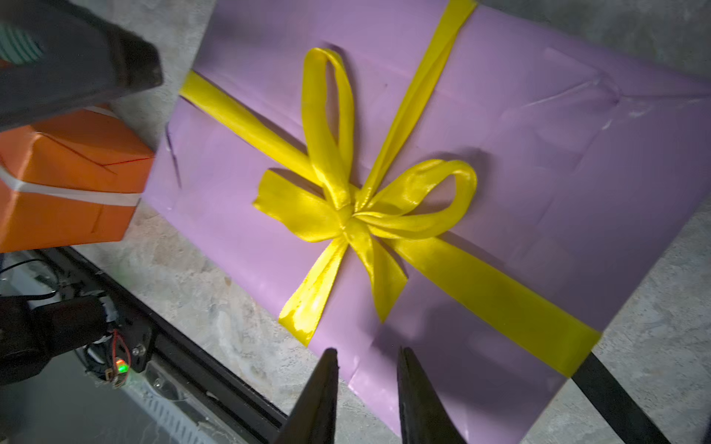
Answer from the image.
> At what distance from the camera does pixel (229, 133) appear? Roughly is fine. Write numbers in words.
Fourteen centimetres.
> Which one is closer up, pixel (213, 215) or pixel (464, 207)?
Pixel (464, 207).
> Would you say pixel (404, 52) lies more than 6 centimetres from where the camera is? (yes/no)
Yes.
> How far does pixel (521, 162) lie from the point of view of this shot? Roughly is fine. Write numbers in words.
Ten centimetres.
> Range to pixel (371, 262)? Roughly is fine. Write numbers in words.
Eleven centimetres.
> How far is it from pixel (521, 162) over to pixel (213, 215)? Roughly is fine. Write numbers in words.
Fifteen centimetres.
> Estimate the distance that separates pixel (371, 262) and pixel (591, 144). Roughly is fine. Write numbers in words.
Nine centimetres.
> Give the depth of pixel (591, 144) relative to the camera. Roughly is fine. Write numbers in words.
Nine centimetres.
